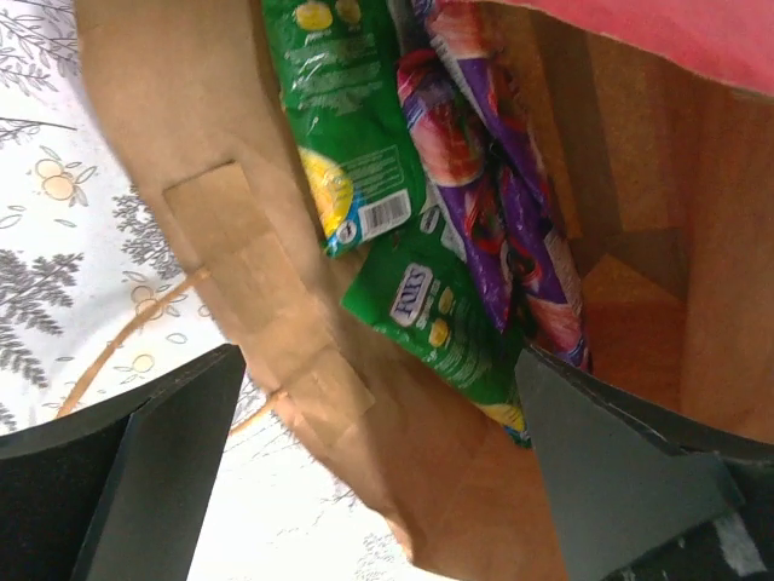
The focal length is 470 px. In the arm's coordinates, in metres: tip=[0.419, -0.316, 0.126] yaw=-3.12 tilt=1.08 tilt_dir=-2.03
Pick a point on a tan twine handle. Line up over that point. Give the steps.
Tan twine handle: at (200, 275)
Going straight down, the gripper lands at: (232, 338)
Gap right in the picture: about -0.016 m
Gap up in the picture: about 0.030 m
Picture right, in the arm's axes = (cos(yaw), sin(yaw)) = (cos(-3.12), sin(-3.12)) = (-1.000, -0.022)
Picture up, in the arm's axes = (-sin(yaw), cos(yaw)) = (0.022, -1.000)
Move = gap right * picture right + gap up * picture up = -0.016 * (-1.000, -0.022) + 0.030 * (0.022, -1.000) = (0.017, -0.030) m
Target = tip + move = (0.419, -0.316) + (0.017, -0.030) = (0.436, -0.346) m
Distance to move = sqrt(0.017^2 + (-0.030)^2) = 0.034 m
Lined up before the move (within 0.02 m)? 0.034 >= 0.02, so no
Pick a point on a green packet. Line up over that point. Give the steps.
Green packet: at (334, 47)
Going straight down, the gripper lands at: (232, 338)
Gap right in the picture: about 0.030 m
Gap up in the picture: about 0.139 m
Picture right, in the arm's axes = (cos(yaw), sin(yaw)) = (cos(-3.12), sin(-3.12)) = (-1.000, -0.022)
Picture up, in the arm's axes = (-sin(yaw), cos(yaw)) = (0.022, -1.000)
Move = gap right * picture right + gap up * picture up = 0.030 * (-1.000, -0.022) + 0.139 * (0.022, -1.000) = (-0.027, -0.140) m
Target = tip + move = (0.419, -0.316) + (-0.027, -0.140) = (0.392, -0.456) m
Distance to move = sqrt((-0.027)^2 + (-0.140)^2) = 0.143 m
Lined up before the move (within 0.02 m)? 0.143 >= 0.02, so no
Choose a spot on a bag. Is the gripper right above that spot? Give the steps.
Bag: at (230, 154)
Going straight down, the gripper lands at: (232, 338)
Gap right in the picture: about -0.004 m
Gap up in the picture: about 0.090 m
Picture right, in the arm's axes = (cos(yaw), sin(yaw)) = (cos(-3.12), sin(-3.12)) = (-1.000, -0.022)
Picture up, in the arm's axes = (-sin(yaw), cos(yaw)) = (0.022, -1.000)
Move = gap right * picture right + gap up * picture up = -0.004 * (-1.000, -0.022) + 0.090 * (0.022, -1.000) = (0.006, -0.090) m
Target = tip + move = (0.419, -0.316) + (0.006, -0.090) = (0.425, -0.406) m
Distance to move = sqrt(0.006^2 + (-0.090)^2) = 0.090 m
Lined up (within 0.02 m)? 0.090 >= 0.02, so no
